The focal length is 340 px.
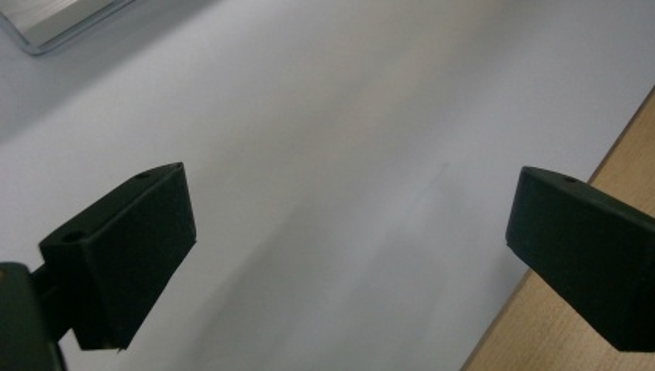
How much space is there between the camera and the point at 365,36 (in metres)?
0.176

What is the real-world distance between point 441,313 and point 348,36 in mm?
140

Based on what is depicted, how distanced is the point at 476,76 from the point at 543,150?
47mm

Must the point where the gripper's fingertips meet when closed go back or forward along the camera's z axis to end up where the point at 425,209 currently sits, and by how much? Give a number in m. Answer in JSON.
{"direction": "forward", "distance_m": 0.019}

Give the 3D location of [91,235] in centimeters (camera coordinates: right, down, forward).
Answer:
(-4.3, 0.9, 6.0)

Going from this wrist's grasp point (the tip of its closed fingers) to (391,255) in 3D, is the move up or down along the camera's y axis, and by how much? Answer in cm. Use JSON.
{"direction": "down", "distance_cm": 2.4}

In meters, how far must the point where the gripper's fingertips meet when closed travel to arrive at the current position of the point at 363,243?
0.025

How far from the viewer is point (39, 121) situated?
0.537 feet

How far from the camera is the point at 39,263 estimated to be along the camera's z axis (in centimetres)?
12.9

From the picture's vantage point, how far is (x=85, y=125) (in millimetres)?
160

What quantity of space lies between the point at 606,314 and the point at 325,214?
88 mm

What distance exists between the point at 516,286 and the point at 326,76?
121 mm

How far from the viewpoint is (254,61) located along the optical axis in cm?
17.3

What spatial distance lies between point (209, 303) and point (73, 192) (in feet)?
0.270

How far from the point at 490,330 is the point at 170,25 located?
215mm

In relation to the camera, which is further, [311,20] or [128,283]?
[311,20]

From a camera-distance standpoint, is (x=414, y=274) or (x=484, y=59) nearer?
(x=414, y=274)

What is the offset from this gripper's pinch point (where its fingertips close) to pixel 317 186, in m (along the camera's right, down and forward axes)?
(-0.014, -0.002, 0.026)

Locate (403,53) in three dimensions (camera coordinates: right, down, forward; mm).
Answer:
(38, -67, 169)

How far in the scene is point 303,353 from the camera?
0.110 meters

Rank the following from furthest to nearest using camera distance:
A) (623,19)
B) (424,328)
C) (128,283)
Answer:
(623,19) > (424,328) > (128,283)

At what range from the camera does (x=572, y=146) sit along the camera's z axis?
139 millimetres

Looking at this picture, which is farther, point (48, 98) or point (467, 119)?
point (48, 98)

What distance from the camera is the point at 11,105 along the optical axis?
169mm

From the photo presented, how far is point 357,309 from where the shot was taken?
115mm

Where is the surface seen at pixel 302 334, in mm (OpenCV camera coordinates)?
(-9, 50, 113)

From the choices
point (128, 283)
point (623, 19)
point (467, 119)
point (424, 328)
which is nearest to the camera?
point (128, 283)
